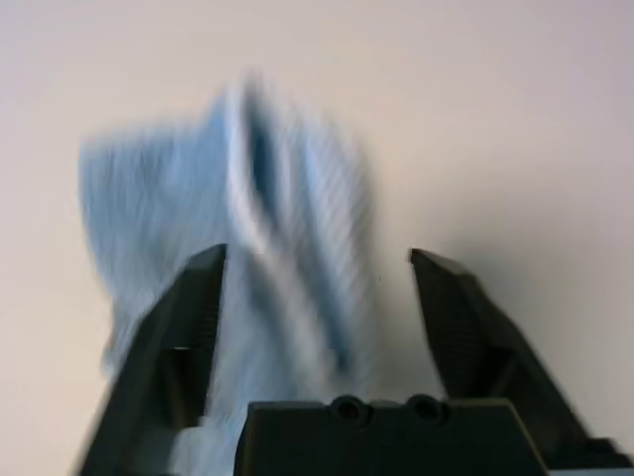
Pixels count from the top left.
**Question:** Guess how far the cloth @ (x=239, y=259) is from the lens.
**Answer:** 20.0cm

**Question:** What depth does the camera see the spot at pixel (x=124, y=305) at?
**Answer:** 21.1cm

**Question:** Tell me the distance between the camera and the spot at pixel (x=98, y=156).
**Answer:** 22.7cm

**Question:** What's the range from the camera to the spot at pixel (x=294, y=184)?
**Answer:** 20.1cm

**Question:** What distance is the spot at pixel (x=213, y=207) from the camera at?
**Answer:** 20.8cm

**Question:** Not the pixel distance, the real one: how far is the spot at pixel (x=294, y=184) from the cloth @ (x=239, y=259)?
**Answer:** 4.8cm

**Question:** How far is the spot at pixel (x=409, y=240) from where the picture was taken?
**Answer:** 20.1cm

